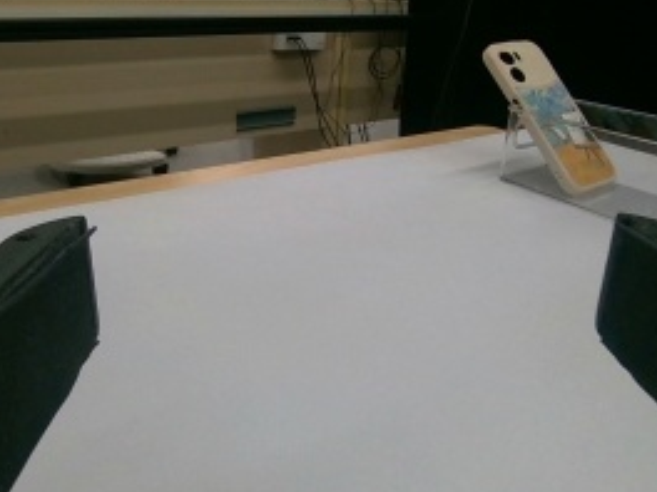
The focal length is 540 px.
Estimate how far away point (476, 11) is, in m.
1.417
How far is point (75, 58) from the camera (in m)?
1.383
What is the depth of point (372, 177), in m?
0.532
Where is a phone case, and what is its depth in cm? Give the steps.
Pixel: (533, 88)
Edges: (506, 44), (596, 190)
Size in the image = √((596 − 506)² + (190 − 44)²) = 172 px
Real size ≈ 16.8 cm
Depth = focal length × real size ÷ size in the image = 540 × 16.8 ÷ 172 = 52.7 cm
